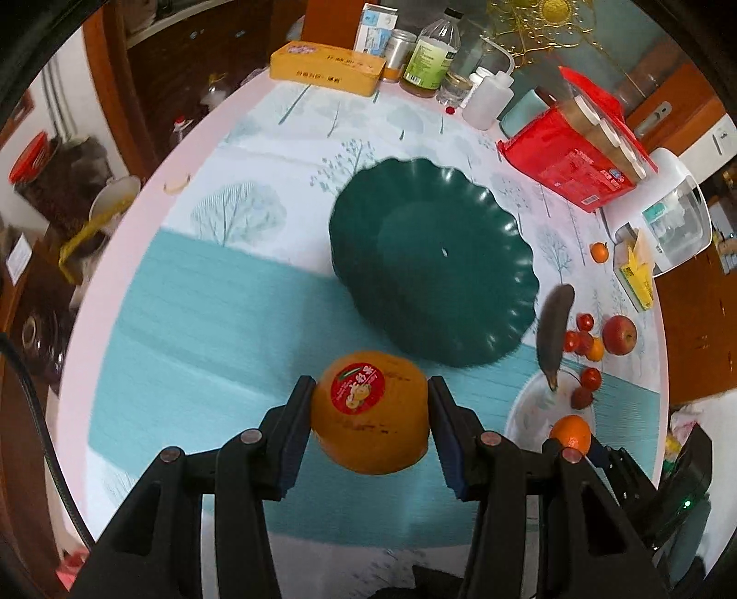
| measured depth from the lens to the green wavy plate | 28.0 centimeters |
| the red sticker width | 2.1 centimeters |
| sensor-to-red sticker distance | 9.8 centimeters |
